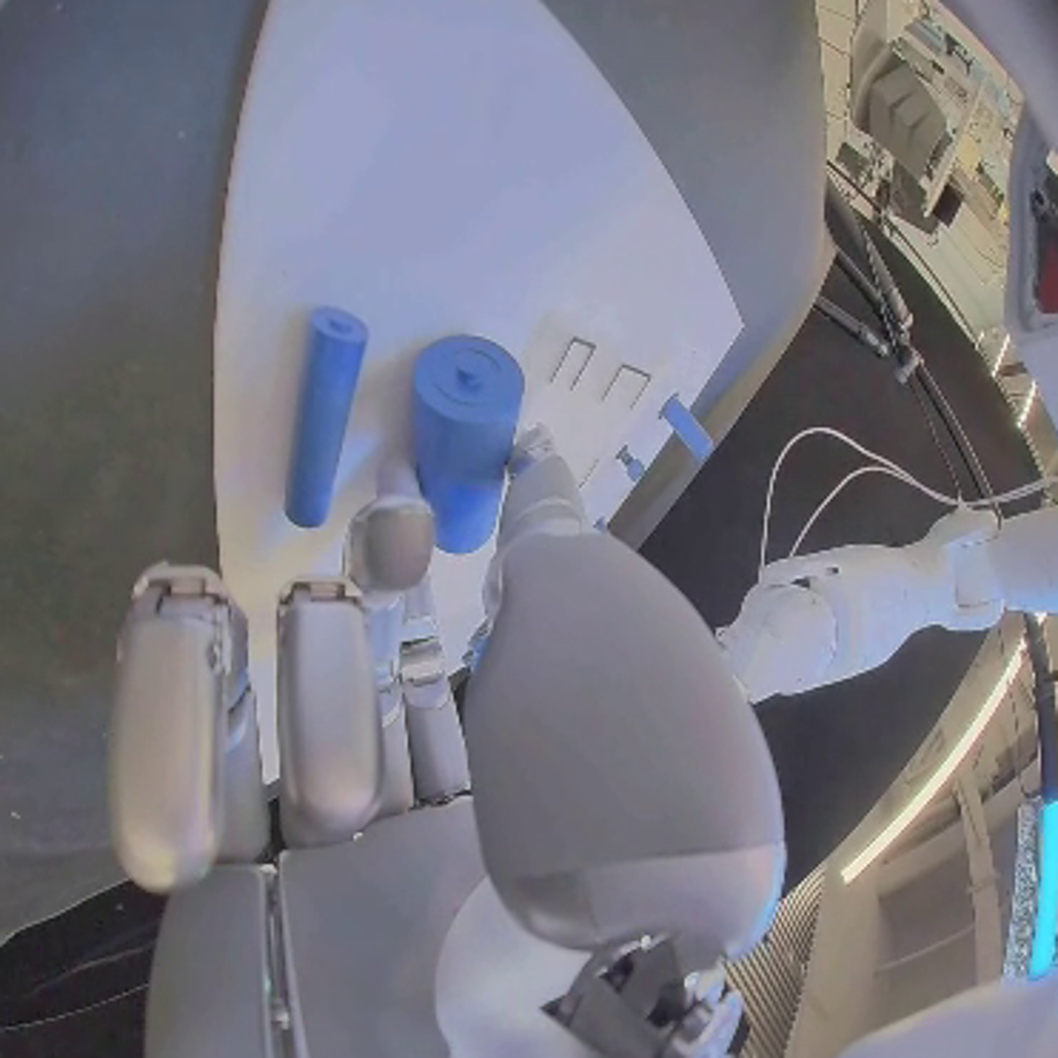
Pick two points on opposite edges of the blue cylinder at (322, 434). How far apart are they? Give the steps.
True size ~ 4.8 cm
Endpoints: (310, 525), (340, 313)
Apparent size = sqrt((340 - 310)**2 + (525 - 313)**2) = 214 px
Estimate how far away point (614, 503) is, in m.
0.369
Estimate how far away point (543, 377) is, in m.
0.148
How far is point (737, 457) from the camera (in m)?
0.658
